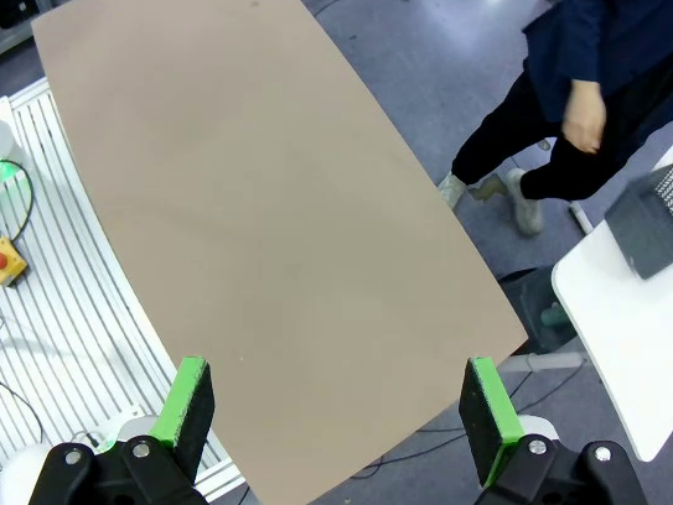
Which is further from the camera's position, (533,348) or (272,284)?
(533,348)

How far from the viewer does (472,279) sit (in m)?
0.85

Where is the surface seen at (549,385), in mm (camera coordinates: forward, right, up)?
(1801, 957, -595)

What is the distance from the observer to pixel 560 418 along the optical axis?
1773 mm

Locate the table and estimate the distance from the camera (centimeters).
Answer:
(259, 189), 80.6 centimeters

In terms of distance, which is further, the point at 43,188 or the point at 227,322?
the point at 43,188

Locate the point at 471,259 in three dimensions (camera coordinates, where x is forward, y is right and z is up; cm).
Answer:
(86.5, 26.8, -1.4)

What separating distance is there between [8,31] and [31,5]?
0.18 m

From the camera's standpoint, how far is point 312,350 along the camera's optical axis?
2.475ft

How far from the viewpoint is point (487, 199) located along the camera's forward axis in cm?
196.4

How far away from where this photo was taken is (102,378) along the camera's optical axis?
30.89 inches

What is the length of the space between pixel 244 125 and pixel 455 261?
1.595 ft

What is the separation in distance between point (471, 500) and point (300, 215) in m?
1.48

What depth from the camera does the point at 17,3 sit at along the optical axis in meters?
1.55

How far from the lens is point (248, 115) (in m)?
0.84

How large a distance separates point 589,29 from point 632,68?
0.14 metres

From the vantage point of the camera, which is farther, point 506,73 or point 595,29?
point 506,73

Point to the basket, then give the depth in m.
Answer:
(669,222), 1.018 m

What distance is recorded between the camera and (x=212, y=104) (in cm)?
83.0
